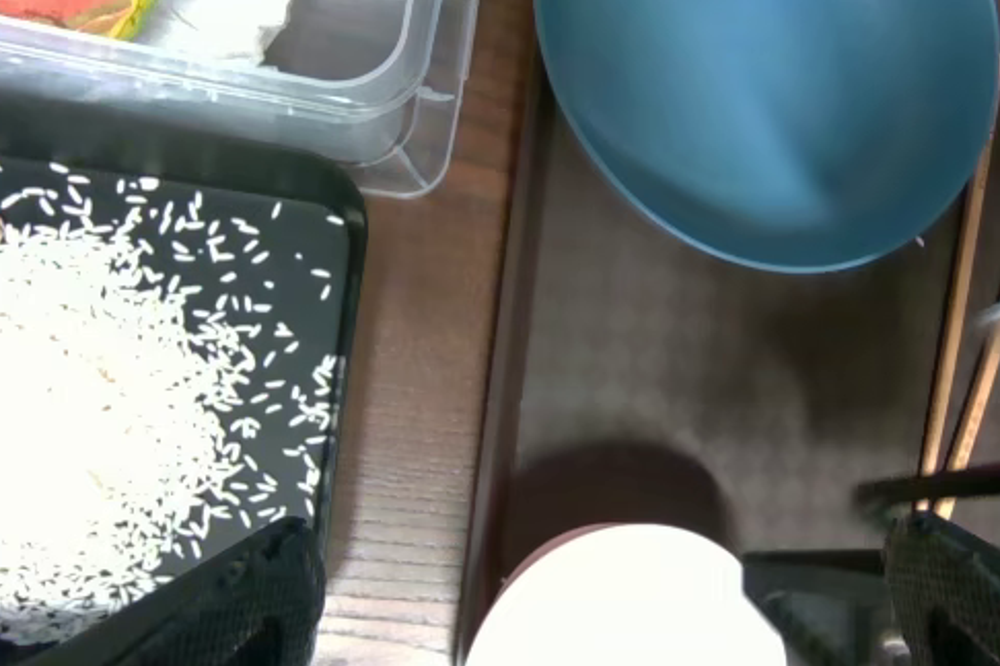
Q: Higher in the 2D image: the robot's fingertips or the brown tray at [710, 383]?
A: The brown tray at [710, 383].
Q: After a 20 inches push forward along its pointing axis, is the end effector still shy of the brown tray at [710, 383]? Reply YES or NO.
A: NO.
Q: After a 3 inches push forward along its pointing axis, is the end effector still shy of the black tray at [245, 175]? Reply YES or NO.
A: YES.
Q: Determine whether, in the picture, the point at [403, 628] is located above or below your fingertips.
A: Below.
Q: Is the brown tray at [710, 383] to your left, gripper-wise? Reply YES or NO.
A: NO.
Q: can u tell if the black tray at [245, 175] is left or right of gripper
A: Left.
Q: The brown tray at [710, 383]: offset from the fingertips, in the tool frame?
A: Right by 1.9 inches, then down by 3.4 inches, then forward by 7.2 inches.
